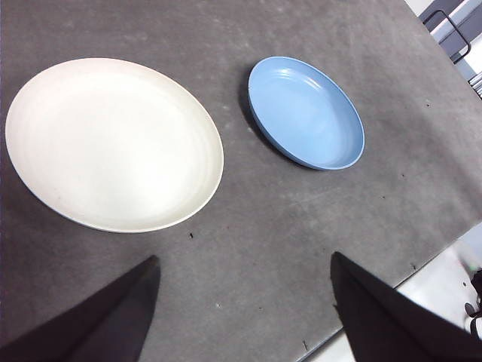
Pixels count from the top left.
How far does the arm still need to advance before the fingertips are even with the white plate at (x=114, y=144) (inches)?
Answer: About 9.4 inches.
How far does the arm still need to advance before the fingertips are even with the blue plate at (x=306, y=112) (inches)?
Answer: About 16.8 inches.
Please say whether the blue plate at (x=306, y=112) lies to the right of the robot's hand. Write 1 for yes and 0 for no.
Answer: 1
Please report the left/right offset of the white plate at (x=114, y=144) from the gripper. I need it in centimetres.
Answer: 13.7 centimetres to the left.
